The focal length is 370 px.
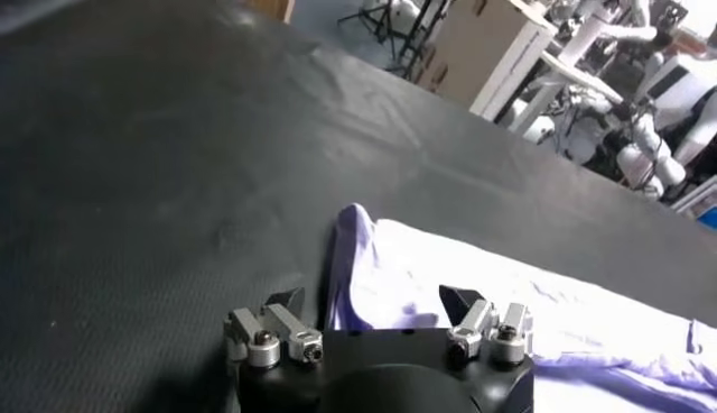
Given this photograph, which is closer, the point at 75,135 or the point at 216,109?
the point at 75,135

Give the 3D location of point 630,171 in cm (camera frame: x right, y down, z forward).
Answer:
(141.8, -19.0, 190.5)

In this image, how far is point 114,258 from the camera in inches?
7.61

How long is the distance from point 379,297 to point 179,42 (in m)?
0.315

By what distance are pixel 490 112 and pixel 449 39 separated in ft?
1.675

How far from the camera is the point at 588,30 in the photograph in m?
1.222

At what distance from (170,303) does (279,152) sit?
0.526ft

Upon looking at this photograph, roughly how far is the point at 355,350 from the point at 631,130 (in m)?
1.801

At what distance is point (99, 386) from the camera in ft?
0.506

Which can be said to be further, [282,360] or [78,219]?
[78,219]

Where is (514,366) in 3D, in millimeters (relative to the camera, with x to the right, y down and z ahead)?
(64, 65, 151)

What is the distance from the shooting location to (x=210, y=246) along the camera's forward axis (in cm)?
22.4

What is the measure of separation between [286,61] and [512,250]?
0.327m

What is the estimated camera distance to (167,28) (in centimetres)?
37.0

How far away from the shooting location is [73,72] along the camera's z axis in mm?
274

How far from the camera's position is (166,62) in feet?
1.084

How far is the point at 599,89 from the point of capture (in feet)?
4.386

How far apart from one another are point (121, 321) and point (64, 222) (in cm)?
6.7

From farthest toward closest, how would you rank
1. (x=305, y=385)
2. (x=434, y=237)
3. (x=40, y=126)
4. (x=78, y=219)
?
(x=434, y=237) → (x=40, y=126) → (x=78, y=219) → (x=305, y=385)

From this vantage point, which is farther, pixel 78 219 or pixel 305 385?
pixel 78 219

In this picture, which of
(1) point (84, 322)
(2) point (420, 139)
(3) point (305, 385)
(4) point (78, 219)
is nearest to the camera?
(3) point (305, 385)

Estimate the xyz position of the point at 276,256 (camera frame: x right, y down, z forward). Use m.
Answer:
(-0.054, 0.032, 0.239)

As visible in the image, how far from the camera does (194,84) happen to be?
1.071 ft
